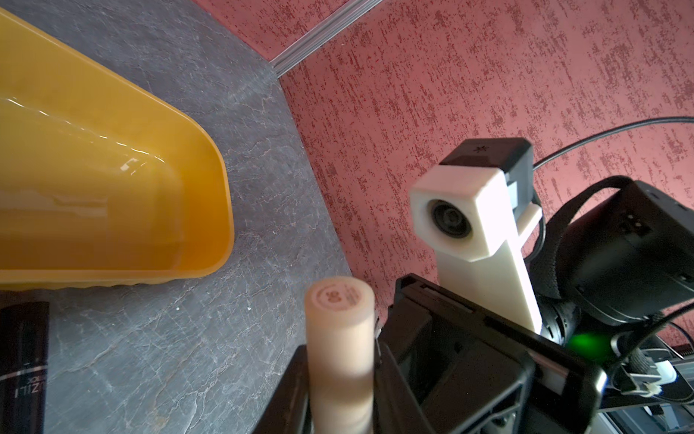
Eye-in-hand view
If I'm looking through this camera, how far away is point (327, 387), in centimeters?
7.2 centimeters.
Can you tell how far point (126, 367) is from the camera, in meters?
0.201 meters.
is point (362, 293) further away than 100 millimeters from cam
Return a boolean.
False
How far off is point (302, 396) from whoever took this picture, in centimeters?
7.0 centimeters.
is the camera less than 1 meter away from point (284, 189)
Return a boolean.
True
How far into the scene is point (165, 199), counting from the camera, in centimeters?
27.8 centimeters.
